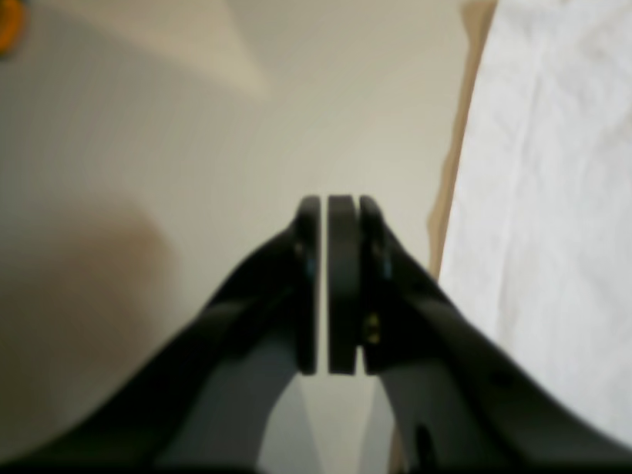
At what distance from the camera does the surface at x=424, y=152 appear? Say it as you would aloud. nine inches
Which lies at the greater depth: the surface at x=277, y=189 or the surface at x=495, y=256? the surface at x=277, y=189
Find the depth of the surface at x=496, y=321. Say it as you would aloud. seven inches
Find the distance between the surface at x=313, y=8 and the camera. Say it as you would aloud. eleven inches
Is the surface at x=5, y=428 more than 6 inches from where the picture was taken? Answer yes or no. yes
